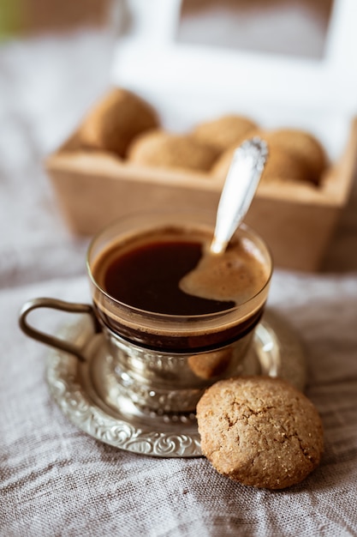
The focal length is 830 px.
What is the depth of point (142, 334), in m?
0.318
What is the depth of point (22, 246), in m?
0.465
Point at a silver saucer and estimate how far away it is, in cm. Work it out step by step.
Location: (146, 422)
Edges: (59, 404), (303, 365)
Size in pixels = √((303 - 59)² + (404 - 365)²) = 247 px
Real size ≈ 10.4 cm
Distance from the camera = focal length × real size / size in pixels = 830 × 10.4 / 247 = 34.9 cm
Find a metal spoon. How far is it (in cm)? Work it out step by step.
Location: (238, 190)
Edges: (215, 253), (258, 136)
Size in pixels = √((258 - 215)² + (253 - 136)²) = 125 px
Real size ≈ 5.5 cm
Distance from the camera = focal length × real size / size in pixels = 830 × 5.5 / 125 = 36.5 cm
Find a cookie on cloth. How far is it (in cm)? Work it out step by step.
Location: (259, 431)
Edges: (198, 403), (319, 459)
Size in pixels = √((319 - 198)² + (459 - 403)²) = 133 px
Real size ≈ 5.0 cm
Distance from the camera = focal length × real size / size in pixels = 830 × 5.0 / 133 = 31.2 cm
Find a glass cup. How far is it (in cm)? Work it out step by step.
Location: (163, 339)
Edges: (26, 303), (249, 344)
Size in pixels = √((249 - 26)² + (344 - 303)²) = 227 px
Real size ≈ 9.1 cm
Distance from the camera = focal length × real size / size in pixels = 830 × 9.1 / 227 = 33.3 cm
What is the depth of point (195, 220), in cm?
37.8
